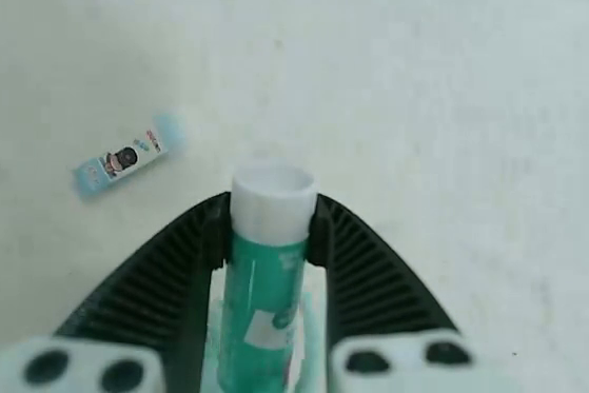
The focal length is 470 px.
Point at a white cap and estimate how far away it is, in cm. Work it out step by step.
Location: (271, 199)
Edges: (231, 196), (313, 211)
Size in pixels = √((313 - 231)² + (211 - 196)²) = 83 px
True size ≈ 2.1 cm
Distance = focal length · true size / size in pixels = 470 · 2.1 / 83 = 11.9 cm
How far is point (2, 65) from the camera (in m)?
0.26
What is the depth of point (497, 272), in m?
0.25
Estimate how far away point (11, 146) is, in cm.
26.2
